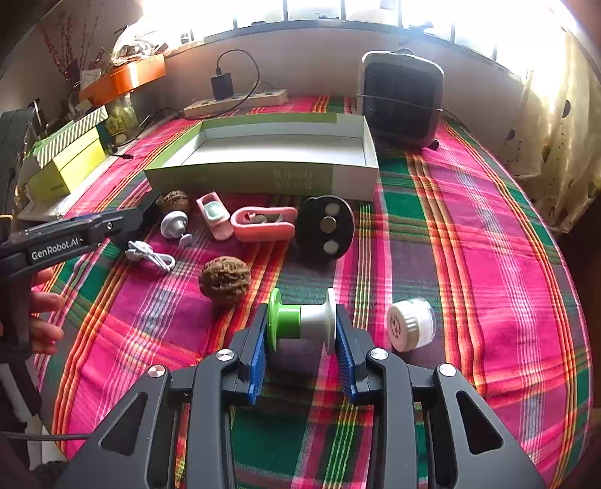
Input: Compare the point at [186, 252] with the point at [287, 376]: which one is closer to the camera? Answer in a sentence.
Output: It's the point at [287, 376].
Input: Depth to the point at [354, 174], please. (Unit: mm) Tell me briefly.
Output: 178 millimeters.
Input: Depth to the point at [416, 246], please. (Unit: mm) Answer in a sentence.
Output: The point at [416, 246] sits about 162 millimeters away.
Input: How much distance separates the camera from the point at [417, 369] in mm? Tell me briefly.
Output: 70 millimeters.
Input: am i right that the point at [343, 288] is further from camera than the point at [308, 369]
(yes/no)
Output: yes
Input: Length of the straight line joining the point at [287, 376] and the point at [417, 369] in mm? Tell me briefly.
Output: Around 68 millimeters, point to point.
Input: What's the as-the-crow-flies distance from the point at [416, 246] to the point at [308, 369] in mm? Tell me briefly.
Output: roughly 120 millimeters
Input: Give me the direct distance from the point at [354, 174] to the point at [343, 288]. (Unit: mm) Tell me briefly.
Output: About 94 millimeters, straight-line.
